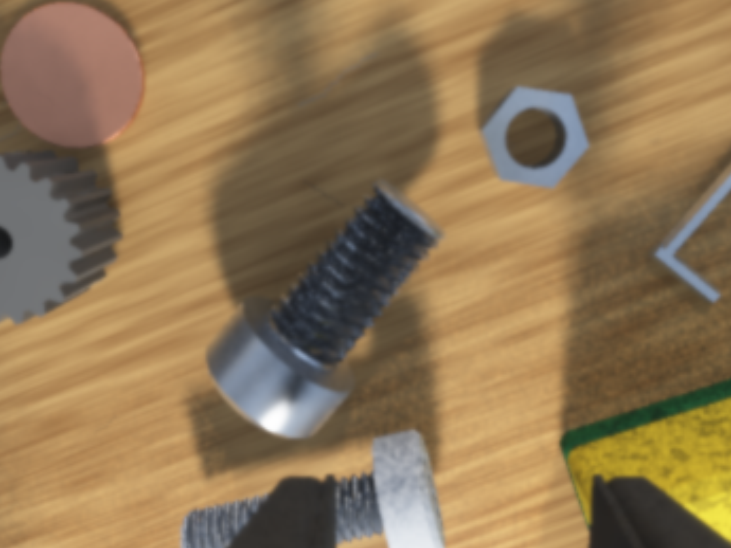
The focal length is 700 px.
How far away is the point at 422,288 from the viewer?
133 mm

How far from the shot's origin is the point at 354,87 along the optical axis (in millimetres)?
126

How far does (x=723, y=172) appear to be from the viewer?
0.406 ft

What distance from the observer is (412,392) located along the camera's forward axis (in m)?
0.138

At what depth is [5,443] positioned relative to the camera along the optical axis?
5.71 inches

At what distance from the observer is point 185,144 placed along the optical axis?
12.9cm

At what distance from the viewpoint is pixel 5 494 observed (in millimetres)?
148

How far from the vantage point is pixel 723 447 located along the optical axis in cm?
11.4
